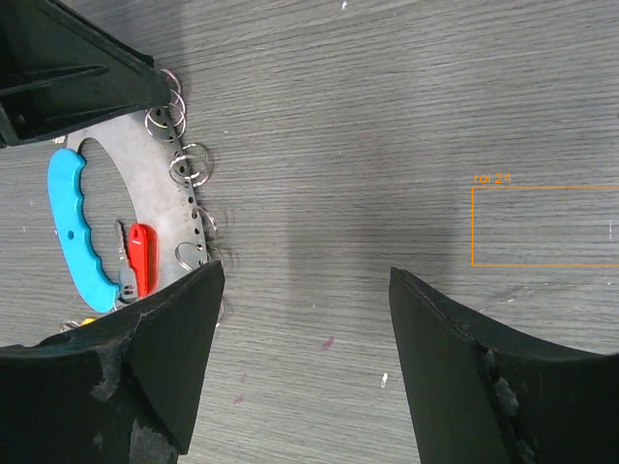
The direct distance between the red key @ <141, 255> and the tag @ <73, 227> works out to 0.06 m.
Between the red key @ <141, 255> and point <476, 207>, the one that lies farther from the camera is the red key @ <141, 255>.
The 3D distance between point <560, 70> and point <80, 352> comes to 0.20 m.
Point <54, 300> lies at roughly 0.28 m from the camera.
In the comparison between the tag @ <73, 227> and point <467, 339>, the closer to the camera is point <467, 339>.
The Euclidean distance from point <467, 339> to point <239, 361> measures 0.18 m.
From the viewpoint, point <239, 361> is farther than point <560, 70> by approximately 0.07 m.
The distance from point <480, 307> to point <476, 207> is 0.05 m.
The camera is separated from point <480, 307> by 0.18 m.
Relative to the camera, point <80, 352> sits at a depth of 0.06 m.
